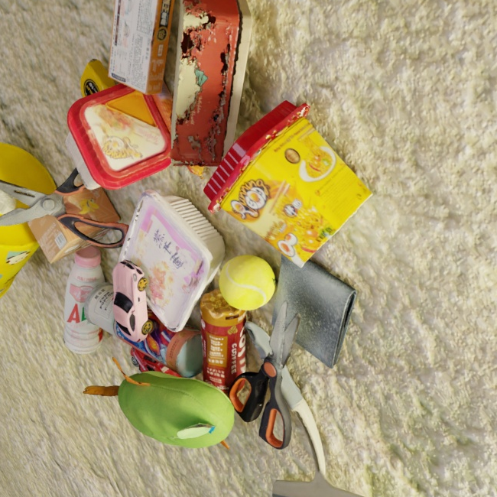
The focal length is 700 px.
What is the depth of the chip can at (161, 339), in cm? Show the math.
Opposite edges: (87, 300), (202, 360)
Real size parallel to the image plane ≈ 19.0 cm
Size in pixels = sqrt((202 - 87)^2 + (360 - 300)^2) = 130 px
Depth = focal length * real size / size in pixels = 700 * 19.0 / 130 = 102.3 cm
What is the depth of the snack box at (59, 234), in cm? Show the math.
Opposite edges: (37, 242), (111, 202)
Real size parallel to the image plane ≈ 12.6 cm
Size in pixels = sqrt((111 - 37)^2 + (242 - 202)^2) = 84 px
Depth = focal length * real size / size in pixels = 700 * 12.6 / 84 = 105.0 cm
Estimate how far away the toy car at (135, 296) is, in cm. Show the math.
Opposite edges: (126, 260), (135, 342)
Real size parallel to the image plane ≈ 11.2 cm
Size in pixels = sqrt((135 - 126)^2 + (342 - 260)^2) = 82 px
Depth = focal length * real size / size in pixels = 700 * 11.2 / 82 = 95.6 cm
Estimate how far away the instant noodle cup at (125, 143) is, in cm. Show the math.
Opposite edges: (66, 140), (171, 140)
Real size parallel to the image plane ≈ 13.3 cm
Size in pixels = 171 - 66 = 105 px
Depth = focal length * real size / size in pixels = 700 * 13.3 / 105 = 88.7 cm
